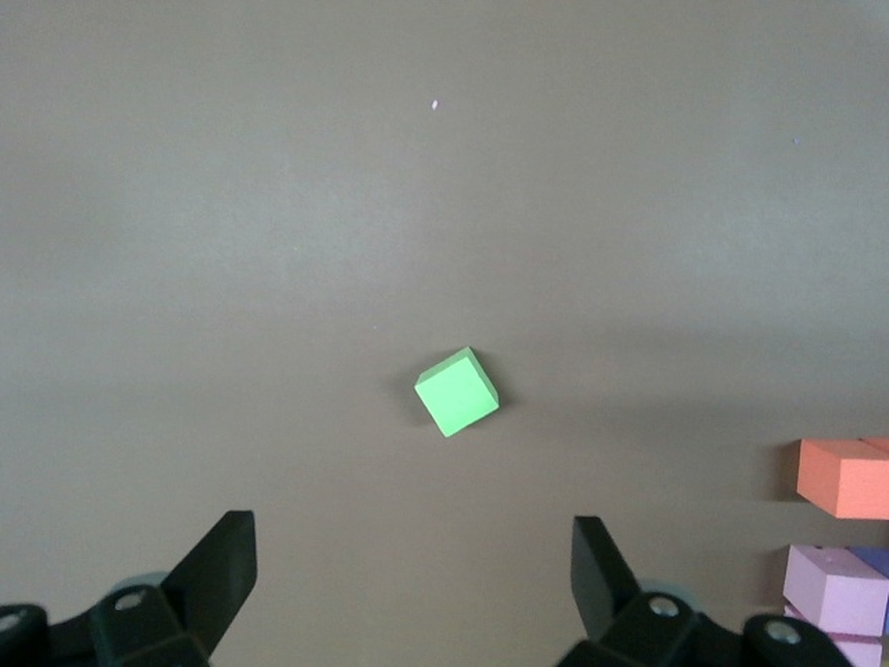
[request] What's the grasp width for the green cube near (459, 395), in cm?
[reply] 6.6cm
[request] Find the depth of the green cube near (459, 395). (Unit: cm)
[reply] 52.2cm
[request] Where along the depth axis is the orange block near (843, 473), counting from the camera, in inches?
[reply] 19.9in
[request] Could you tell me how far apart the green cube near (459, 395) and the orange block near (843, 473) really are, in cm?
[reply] 37.2cm
